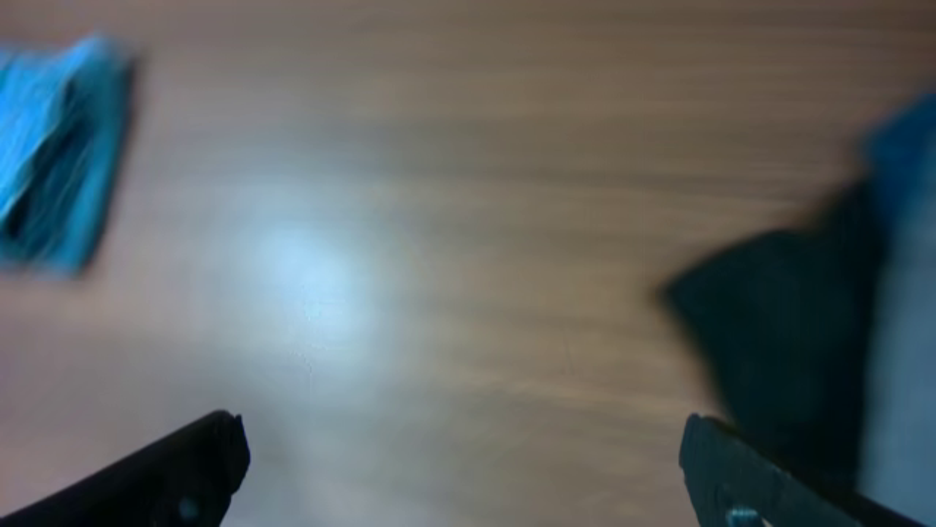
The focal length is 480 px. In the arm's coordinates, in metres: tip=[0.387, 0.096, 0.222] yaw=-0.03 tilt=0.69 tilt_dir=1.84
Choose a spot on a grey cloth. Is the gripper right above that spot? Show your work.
Grey cloth: at (898, 453)
Spot straight below the gripper: (546, 390)
Gap right in the image: about 0.186 m
Gap up in the image: about -0.028 m
Image right, in the arm's axes = (cos(yaw), sin(yaw)) = (cos(-0.03), sin(-0.03)) = (1.000, -0.030)
Image up, in the arm's axes = (-sin(yaw), cos(yaw)) = (0.030, 1.000)
Move = gap right * image right + gap up * image up = 0.186 * (1.000, -0.030) + (-0.028) * (0.030, 1.000) = (0.185, -0.034) m
New position = tip + move = (0.387, 0.096) + (0.185, -0.034) = (0.572, 0.062) m
Length of the move = sqrt(0.185^2 + (-0.034)^2) = 0.188 m
Lined up (within 0.02 m)? 0.188 >= 0.02, so no
